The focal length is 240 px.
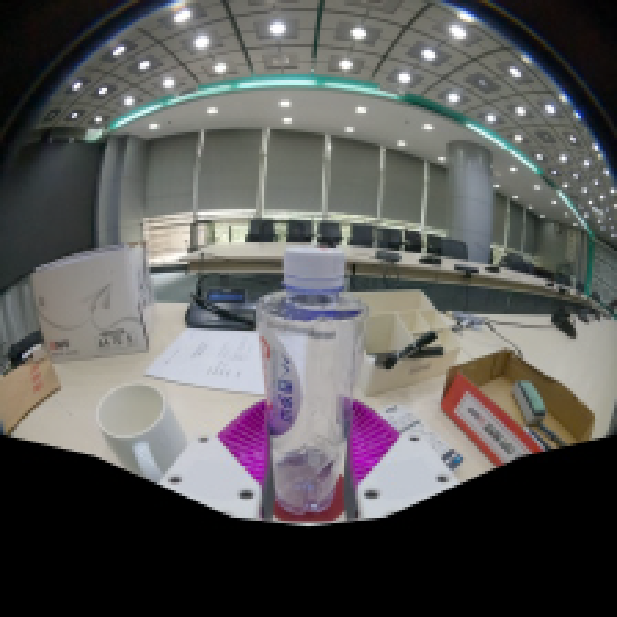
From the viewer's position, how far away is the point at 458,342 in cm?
40.2

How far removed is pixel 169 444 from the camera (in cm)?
16.4

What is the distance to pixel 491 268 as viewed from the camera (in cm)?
200.2

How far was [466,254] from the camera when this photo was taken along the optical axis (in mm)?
2891

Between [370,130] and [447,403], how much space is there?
16.946 ft

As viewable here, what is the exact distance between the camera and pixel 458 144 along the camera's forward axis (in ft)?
9.92

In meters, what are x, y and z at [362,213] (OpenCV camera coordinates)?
(1.203, -2.161, 5.173)

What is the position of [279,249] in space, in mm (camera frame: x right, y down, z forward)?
(-255, -485, 1967)

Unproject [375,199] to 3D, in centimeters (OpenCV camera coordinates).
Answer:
(155.0, -252.6, 511.4)

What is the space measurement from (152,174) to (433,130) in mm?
5641

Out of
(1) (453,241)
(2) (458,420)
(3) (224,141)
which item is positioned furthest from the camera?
(3) (224,141)

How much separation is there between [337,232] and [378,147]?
251.4cm

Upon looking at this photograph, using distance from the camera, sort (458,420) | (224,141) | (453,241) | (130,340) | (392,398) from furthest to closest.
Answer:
1. (224,141)
2. (453,241)
3. (130,340)
4. (392,398)
5. (458,420)

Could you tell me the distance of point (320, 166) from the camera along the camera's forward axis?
4.59 meters

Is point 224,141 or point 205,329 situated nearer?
point 205,329

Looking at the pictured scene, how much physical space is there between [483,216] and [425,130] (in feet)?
6.23

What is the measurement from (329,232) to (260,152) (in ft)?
7.51

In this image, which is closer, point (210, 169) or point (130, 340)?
point (130, 340)

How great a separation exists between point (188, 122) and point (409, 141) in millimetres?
4511

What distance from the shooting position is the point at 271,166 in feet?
14.34

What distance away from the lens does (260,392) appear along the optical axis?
1.149 ft

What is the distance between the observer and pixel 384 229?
5.05 meters

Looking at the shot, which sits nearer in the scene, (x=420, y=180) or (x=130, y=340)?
(x=130, y=340)
